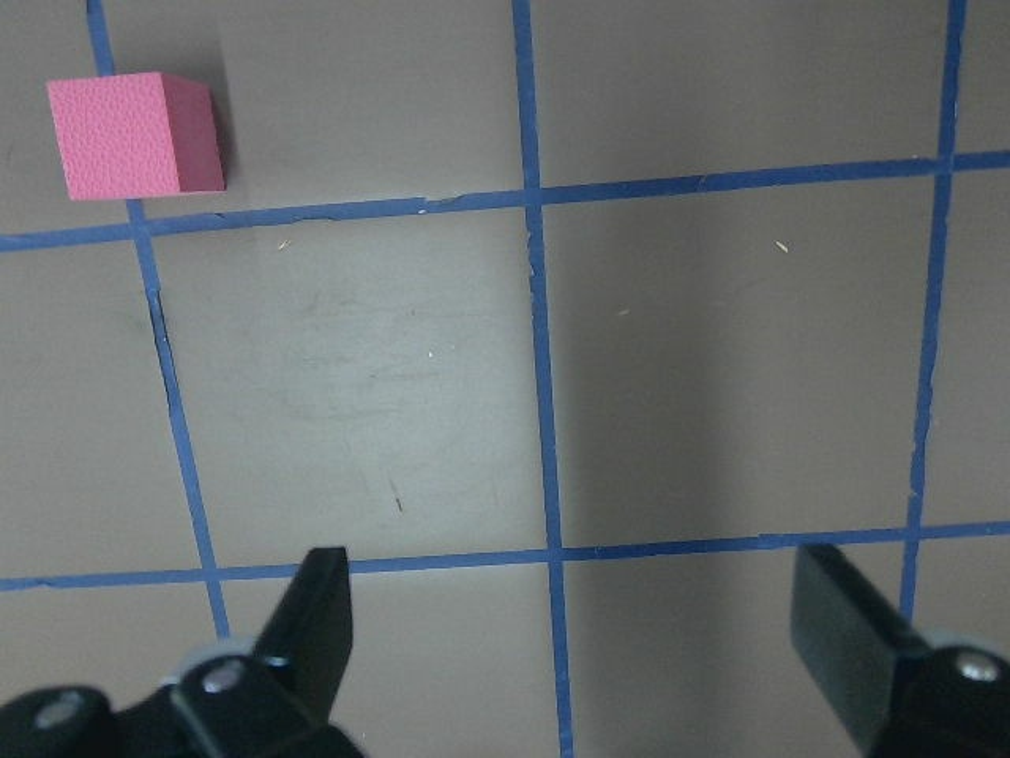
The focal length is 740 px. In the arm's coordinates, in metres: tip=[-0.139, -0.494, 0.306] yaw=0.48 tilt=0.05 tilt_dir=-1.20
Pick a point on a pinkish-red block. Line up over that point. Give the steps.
Pinkish-red block: pixel (134, 133)
Where the gripper would land: (550, 313)
Error right in the image ≈ -0.208 m
Error up in the image ≈ 0.105 m
Image right, in the arm's axes = (cos(yaw), sin(yaw)) = (cos(0.48), sin(0.48)) = (0.887, 0.462)
Image up, in the arm's axes = (-sin(yaw), cos(yaw)) = (-0.462, 0.887)
Move = error right × image right + error up × image up = -0.208 × (0.887, 0.462) + 0.105 × (-0.462, 0.887) = (-0.233, -0.003) m
Goal = tip + move = (-0.139, -0.494) + (-0.233, -0.003) = (-0.372, -0.497) m
Distance to move = √((-0.233)² + (-0.003)²) = 0.233 m
Lined up to begin with (within 0.02 m)? 0.233 ≥ 0.02, so no
